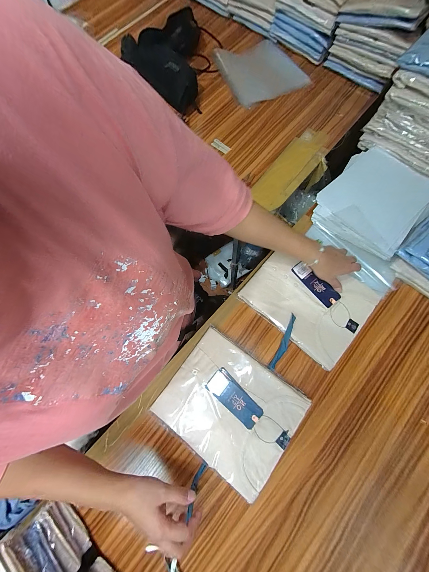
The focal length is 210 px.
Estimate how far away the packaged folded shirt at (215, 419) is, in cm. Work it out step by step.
Edges: (175, 374), (283, 454)
Real size ≈ 27.5 cm
Apparent size = √((283 − 175)² + (454 − 374)²) = 134 px
Distance from the camera = focal length × real size ÷ apparent size = 210 × 27.5 ÷ 134 = 43.1 cm
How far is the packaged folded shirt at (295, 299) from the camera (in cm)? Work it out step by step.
Edges: (263, 263), (354, 338)
Real size ≈ 27.2 cm
Apparent size = √((354 − 263)² + (338 − 263)²) = 118 px
Distance from the camera = focal length × real size ÷ apparent size = 210 × 27.2 ÷ 118 = 48.4 cm
